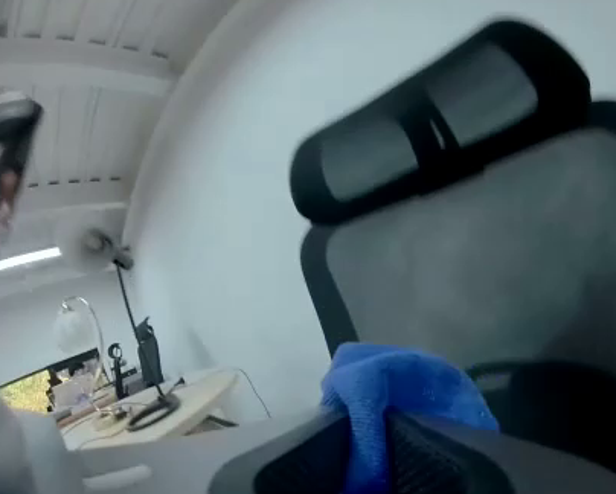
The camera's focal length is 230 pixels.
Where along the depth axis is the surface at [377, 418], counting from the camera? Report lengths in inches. 3.1 inches
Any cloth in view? yes
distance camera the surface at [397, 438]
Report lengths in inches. 2.8 inches
